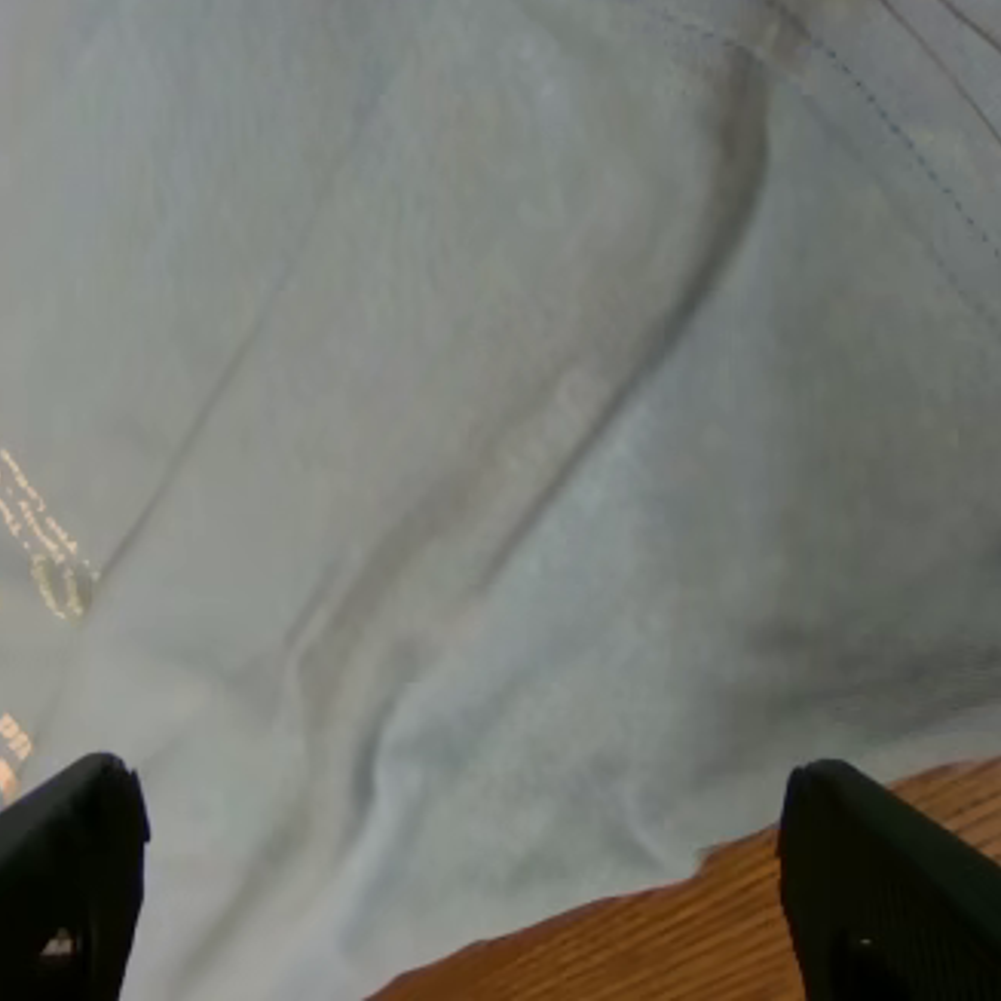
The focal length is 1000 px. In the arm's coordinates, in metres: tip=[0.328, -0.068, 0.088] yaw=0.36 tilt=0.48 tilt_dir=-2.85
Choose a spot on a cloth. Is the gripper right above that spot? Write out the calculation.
Cloth: at (479, 368)
Spot straight below the gripper: (718, 455)
Error right in the image ≈ -0.048 m
Error up in the image ≈ 0.008 m
Image right, in the arm's axes = (cos(yaw), sin(yaw)) = (cos(0.36), sin(0.36)) = (0.936, 0.352)
Image up, in the arm's axes = (-sin(yaw), cos(yaw)) = (-0.352, 0.936)
Move = error right × image right + error up × image up = -0.048 × (0.936, 0.352) + 0.008 × (-0.352, 0.936) = (-0.048, -0.009) m
Target = tip + move = (0.328, -0.068) + (-0.048, -0.009) = (0.280, -0.077) m
Length of the move = √((-0.048)² + (-0.009)²) = 0.049 m
Lined up (within 0.02 m)? 0.049 ≥ 0.02, so no
